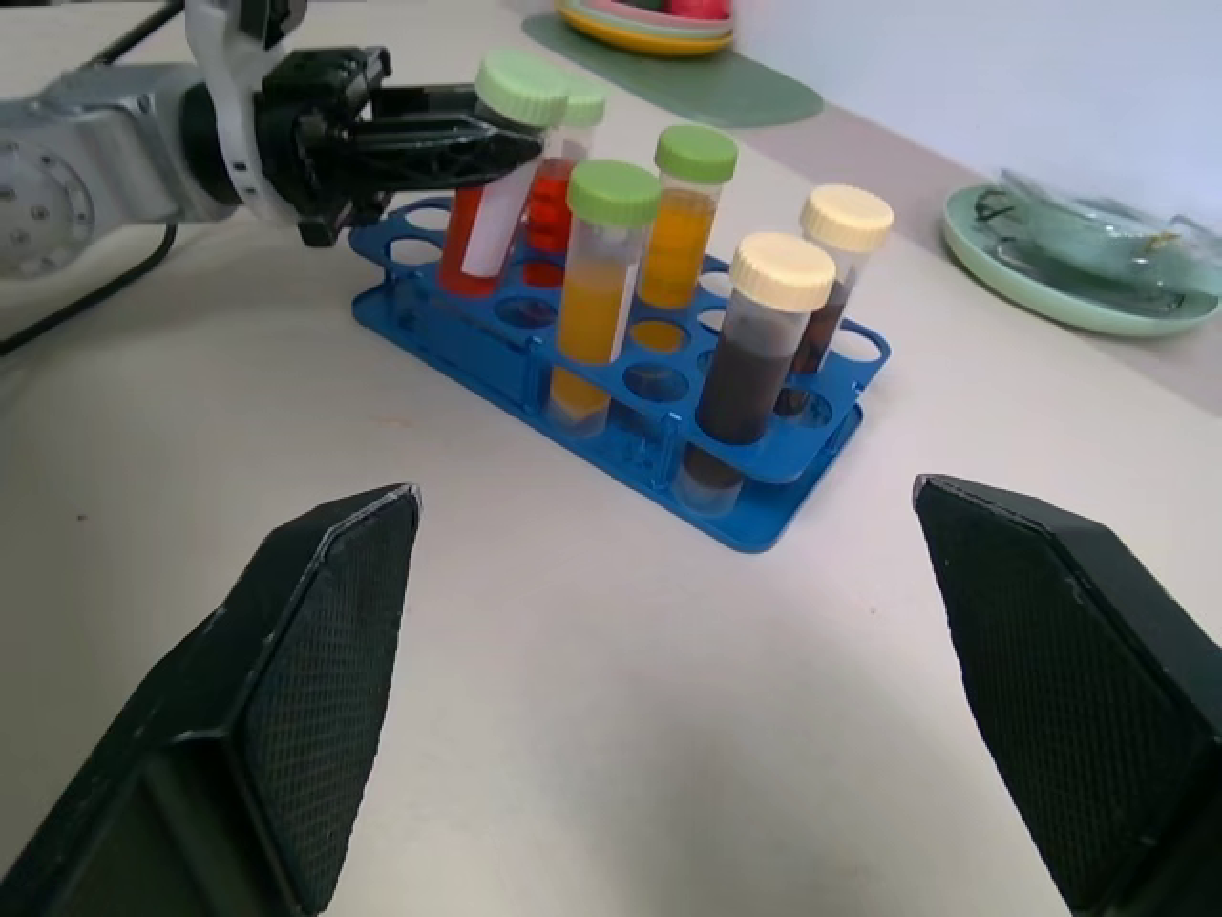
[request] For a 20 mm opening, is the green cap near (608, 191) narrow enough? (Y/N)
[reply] N
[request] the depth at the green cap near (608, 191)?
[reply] 27.1 cm
